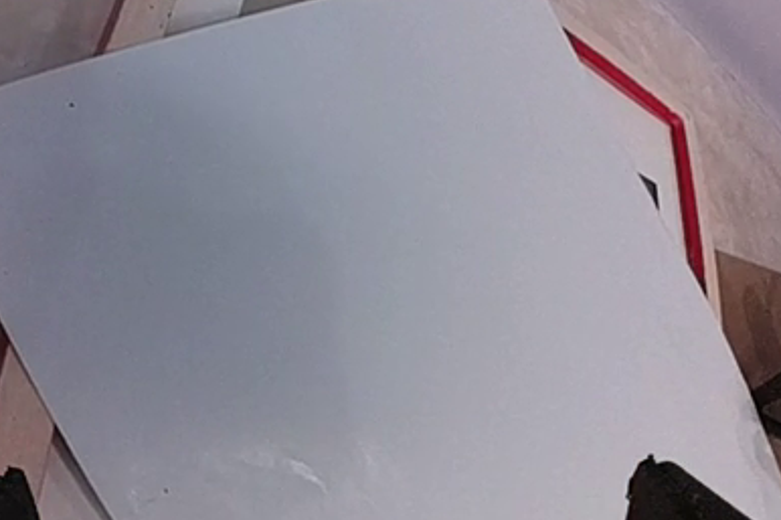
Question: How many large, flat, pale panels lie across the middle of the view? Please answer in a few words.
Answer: One large panel.

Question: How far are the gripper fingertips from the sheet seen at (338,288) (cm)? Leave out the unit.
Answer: 12.3

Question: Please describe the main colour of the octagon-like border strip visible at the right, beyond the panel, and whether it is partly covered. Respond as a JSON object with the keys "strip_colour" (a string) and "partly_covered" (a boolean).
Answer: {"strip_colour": "red", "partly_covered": true}

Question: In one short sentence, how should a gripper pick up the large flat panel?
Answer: It should grasp the panel firmly by one of its exposed edges and lift it slowly while keeping it level.

